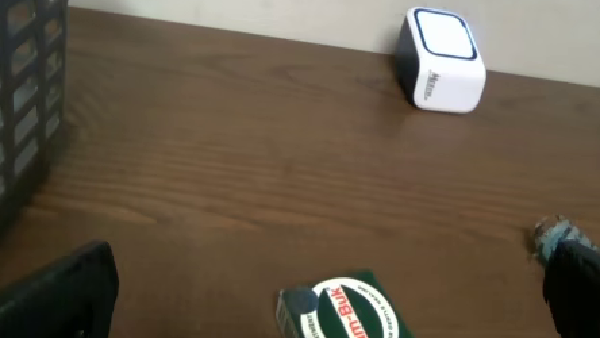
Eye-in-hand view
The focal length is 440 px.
Test: the white scanner width greater than 70 mm?

Yes.

